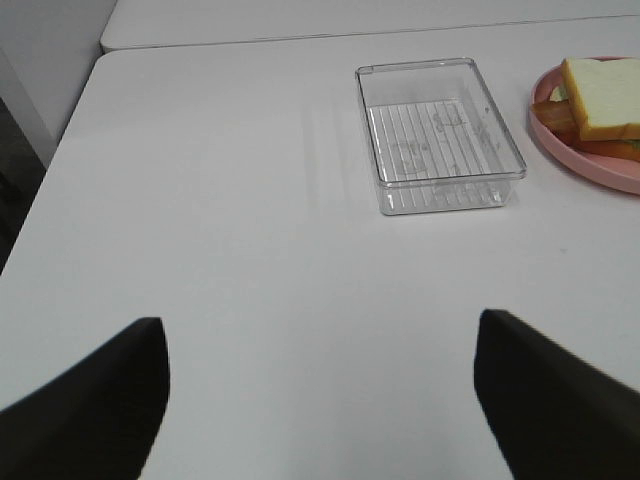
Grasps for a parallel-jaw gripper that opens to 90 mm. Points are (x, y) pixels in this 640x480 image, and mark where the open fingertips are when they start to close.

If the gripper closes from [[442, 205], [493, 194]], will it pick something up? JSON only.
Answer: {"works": false, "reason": "too_narrow"}

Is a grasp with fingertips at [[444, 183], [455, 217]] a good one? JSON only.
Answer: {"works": true}

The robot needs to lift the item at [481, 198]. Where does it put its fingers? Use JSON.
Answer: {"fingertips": [[455, 118], [508, 121]]}

